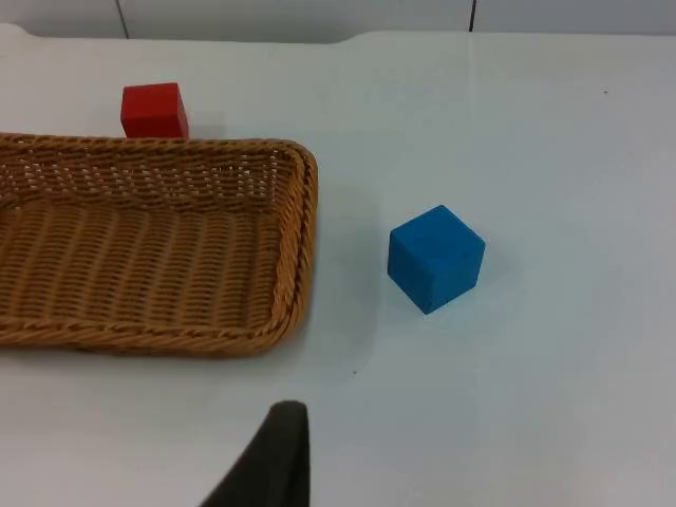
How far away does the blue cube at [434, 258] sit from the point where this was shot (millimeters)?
453
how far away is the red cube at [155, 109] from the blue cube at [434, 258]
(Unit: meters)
0.289
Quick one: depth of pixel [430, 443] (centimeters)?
41.9
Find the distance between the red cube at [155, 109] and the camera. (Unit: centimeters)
57.0
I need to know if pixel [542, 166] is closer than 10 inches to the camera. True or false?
False.
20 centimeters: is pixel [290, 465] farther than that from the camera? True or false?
False.
